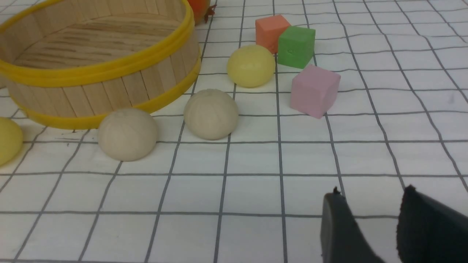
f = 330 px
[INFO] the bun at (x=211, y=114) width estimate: 5 cm
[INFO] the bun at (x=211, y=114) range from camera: 30 cm
